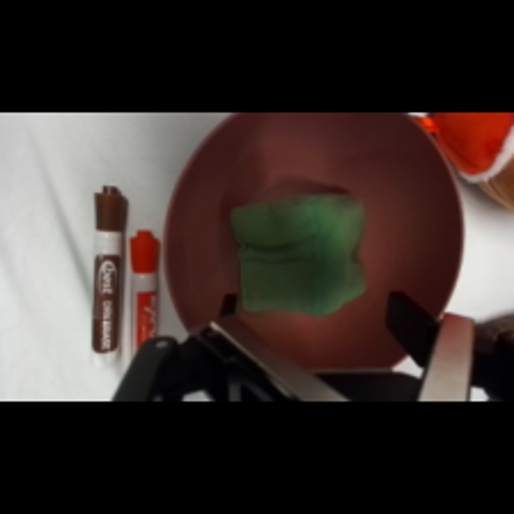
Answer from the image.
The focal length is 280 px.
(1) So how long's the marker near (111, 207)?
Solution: 0.122 m
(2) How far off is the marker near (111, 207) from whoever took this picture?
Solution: 0.181 m
